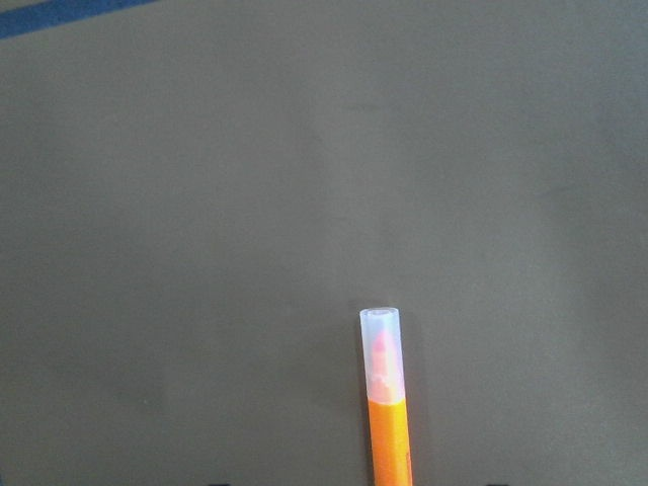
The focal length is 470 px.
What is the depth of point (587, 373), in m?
0.203
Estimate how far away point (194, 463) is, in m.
0.203
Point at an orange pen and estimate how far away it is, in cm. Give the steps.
Position in the image: (379, 323)
Opposite edges: (368, 398), (404, 395)
Size in the image = √((404 - 368)² + (398 - 395)²) = 36 px
Real size ≈ 1.5 cm
Depth = focal length × real size / size in the image = 470 × 1.5 / 36 = 19.6 cm
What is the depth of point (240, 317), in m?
0.198
